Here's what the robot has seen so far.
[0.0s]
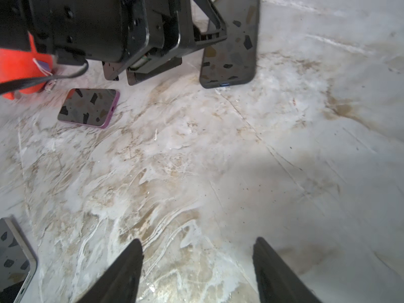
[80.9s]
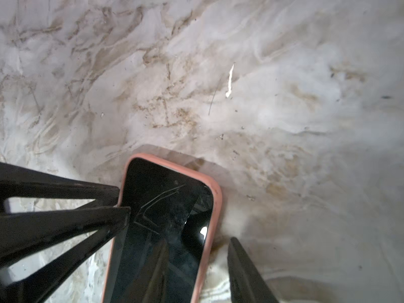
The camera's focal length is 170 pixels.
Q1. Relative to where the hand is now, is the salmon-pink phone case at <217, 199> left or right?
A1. right

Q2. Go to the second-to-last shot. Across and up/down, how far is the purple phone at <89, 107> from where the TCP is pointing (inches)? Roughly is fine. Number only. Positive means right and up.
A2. -8, 0

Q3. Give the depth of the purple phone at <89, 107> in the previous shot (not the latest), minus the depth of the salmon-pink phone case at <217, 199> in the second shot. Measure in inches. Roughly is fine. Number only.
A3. 9

